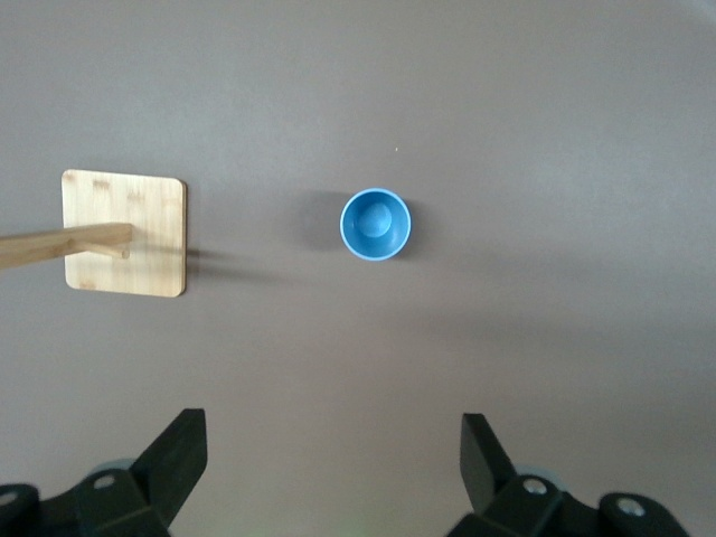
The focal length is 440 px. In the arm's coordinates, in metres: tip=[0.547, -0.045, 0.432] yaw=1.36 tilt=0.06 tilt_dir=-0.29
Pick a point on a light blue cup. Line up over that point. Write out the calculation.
Light blue cup: pixel (376, 217)
Where the gripper would land: (355, 272)
Gap right in the image ~ 0.029 m
Gap up in the image ~ 0.074 m
Image right, in the arm's axes = (cos(yaw), sin(yaw)) = (cos(1.36), sin(1.36)) = (0.209, 0.978)
Image up, in the arm's axes = (-sin(yaw), cos(yaw)) = (-0.978, 0.209)
Move = gap right * image right + gap up * image up = 0.029 * (0.209, 0.978) + 0.074 * (-0.978, 0.209) = (-0.066, 0.044) m
Goal = tip + move = (0.547, -0.045) + (-0.066, 0.044) = (0.481, -0.001) m
Length of the move = sqrt((-0.066)**2 + 0.044**2) = 0.079 m
Lined up to begin with (within 0.02 m)? 0.079 >= 0.02, so no
